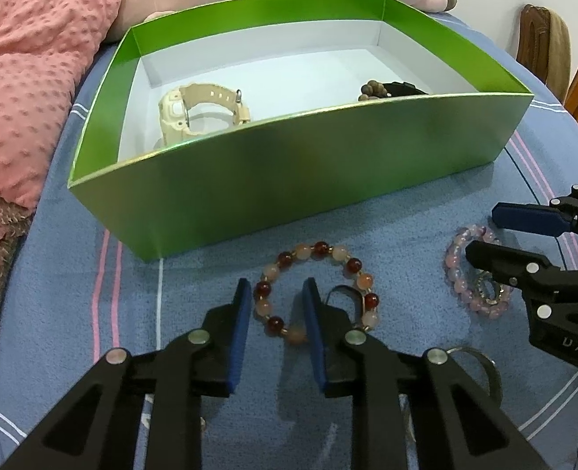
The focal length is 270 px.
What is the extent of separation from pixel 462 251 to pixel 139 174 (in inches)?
6.67

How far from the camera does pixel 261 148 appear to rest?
3.68 inches

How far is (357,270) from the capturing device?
0.13m

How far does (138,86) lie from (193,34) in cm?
7.5

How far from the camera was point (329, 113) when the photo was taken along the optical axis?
0.288 feet

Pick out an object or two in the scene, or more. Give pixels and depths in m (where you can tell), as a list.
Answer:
- dark beaded bracelet (377, 90)
- watch (197, 115): 0.194 m
- box (301, 184): 0.120 m
- blanket (5, 82)

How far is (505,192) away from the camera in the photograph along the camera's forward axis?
0.16 m

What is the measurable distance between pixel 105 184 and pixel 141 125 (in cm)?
12.8

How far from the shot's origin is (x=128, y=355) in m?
0.07

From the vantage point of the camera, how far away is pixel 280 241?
0.14 metres

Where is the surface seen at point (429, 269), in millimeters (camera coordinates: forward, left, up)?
(136, -78, -20)

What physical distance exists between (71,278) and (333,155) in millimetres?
170

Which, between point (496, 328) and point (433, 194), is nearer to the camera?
point (496, 328)

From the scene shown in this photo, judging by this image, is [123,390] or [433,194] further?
[433,194]

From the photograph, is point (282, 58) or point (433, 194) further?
point (282, 58)

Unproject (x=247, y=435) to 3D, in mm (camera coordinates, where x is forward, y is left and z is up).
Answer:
(98, 17, -92)

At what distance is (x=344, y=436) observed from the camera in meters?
0.10

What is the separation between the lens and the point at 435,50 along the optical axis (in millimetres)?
185
